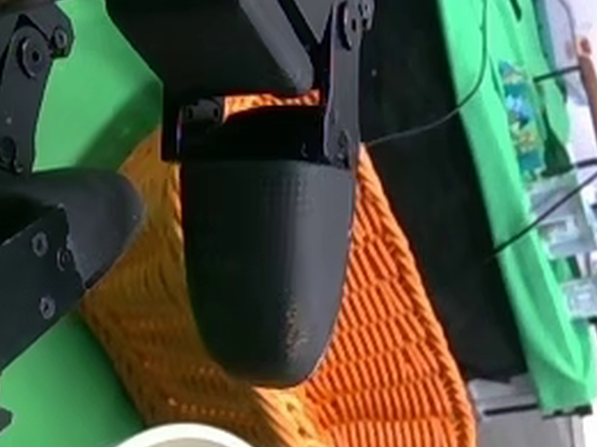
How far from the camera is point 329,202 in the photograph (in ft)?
0.435

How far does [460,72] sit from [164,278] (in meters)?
0.672

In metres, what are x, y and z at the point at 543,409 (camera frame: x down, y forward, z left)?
(0.223, 1.116, -0.293)

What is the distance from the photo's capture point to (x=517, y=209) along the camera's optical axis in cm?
99.7

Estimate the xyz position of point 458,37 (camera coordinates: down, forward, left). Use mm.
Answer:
(-189, 914, -160)

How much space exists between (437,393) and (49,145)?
10.57 inches

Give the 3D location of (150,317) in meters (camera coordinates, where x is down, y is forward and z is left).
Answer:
(0.034, 0.330, 0.055)

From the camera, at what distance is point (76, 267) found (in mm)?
120

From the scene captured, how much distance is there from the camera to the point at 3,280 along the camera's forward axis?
0.104 m

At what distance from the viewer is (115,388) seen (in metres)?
0.367

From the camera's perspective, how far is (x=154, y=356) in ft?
1.127

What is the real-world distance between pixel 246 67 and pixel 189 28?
0.010 meters

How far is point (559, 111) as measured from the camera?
56.08 inches

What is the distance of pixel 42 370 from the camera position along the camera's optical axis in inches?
12.92

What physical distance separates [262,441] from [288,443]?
14 mm

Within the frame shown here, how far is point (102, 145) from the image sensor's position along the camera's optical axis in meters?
0.394

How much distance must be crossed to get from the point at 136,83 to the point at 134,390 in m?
0.152

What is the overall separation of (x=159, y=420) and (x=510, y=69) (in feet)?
2.682
